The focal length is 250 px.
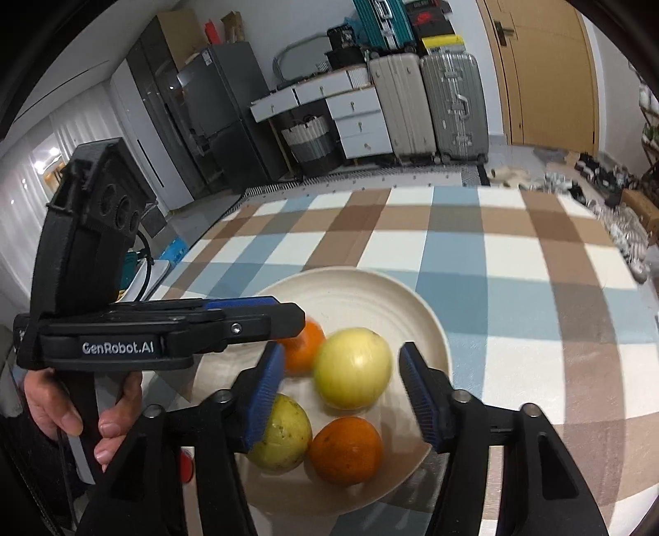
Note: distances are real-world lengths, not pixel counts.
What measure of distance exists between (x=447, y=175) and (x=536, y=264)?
1.322m

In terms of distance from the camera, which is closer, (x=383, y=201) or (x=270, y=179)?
(x=383, y=201)

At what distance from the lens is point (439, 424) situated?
0.063m

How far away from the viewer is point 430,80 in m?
1.030

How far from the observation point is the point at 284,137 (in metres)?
1.681

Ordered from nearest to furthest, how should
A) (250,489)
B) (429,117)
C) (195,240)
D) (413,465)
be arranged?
(413,465) → (250,489) → (429,117) → (195,240)

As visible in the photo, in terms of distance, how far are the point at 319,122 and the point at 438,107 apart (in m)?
0.843

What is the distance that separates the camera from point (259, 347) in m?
0.214

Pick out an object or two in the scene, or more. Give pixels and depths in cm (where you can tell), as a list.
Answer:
- desk (515, 264): 19.9 cm
- wooden door (548, 70)

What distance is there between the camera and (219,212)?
2.073 metres

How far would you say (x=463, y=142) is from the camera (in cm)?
123.1

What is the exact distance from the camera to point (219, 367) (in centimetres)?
19.6

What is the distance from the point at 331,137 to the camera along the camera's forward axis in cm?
167.1

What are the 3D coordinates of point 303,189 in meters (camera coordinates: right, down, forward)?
(-0.270, -0.684, 1.693)

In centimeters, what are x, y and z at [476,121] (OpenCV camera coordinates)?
(79.7, -96.6, 110.0)

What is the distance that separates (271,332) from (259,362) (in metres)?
0.029

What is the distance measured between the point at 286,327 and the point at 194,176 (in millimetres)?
3059

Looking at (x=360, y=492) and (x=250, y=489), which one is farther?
(x=250, y=489)
